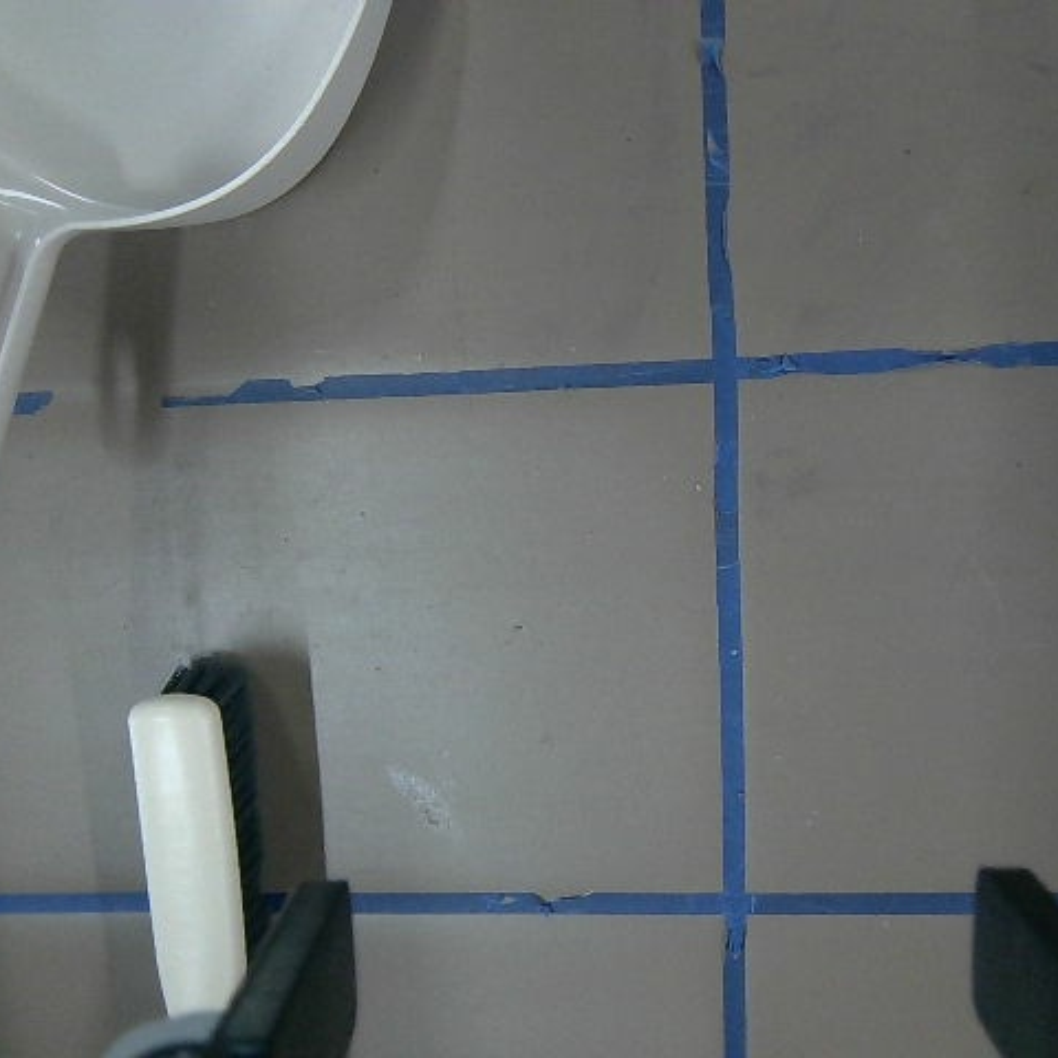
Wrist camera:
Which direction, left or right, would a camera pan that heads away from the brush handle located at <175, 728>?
Right
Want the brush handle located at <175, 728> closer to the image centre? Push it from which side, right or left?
Left
